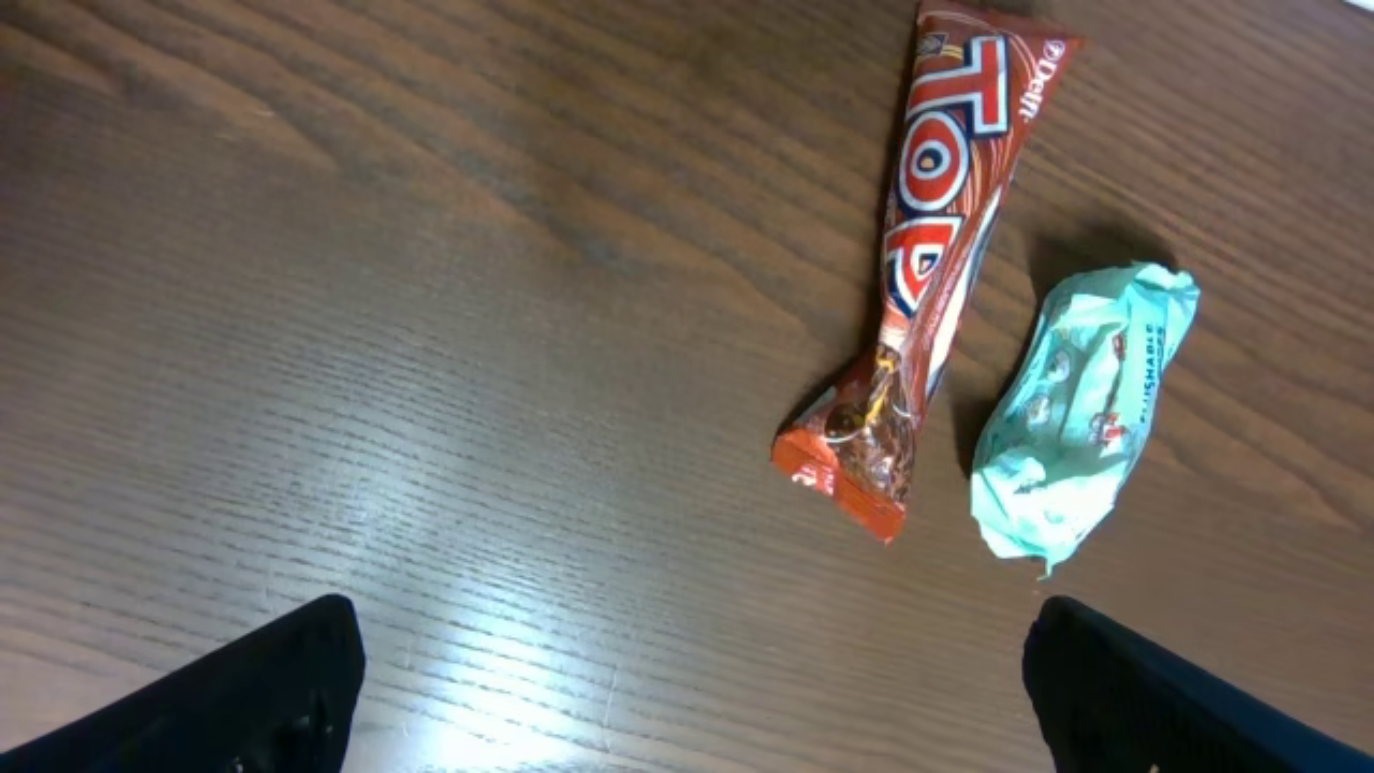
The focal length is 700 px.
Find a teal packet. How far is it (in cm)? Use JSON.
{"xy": [1061, 443], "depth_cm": 24.2}
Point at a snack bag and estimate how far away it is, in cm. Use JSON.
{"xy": [990, 56], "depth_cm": 21.4}
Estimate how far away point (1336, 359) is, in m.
0.297
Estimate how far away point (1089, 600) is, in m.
0.299
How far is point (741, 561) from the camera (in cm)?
26.6
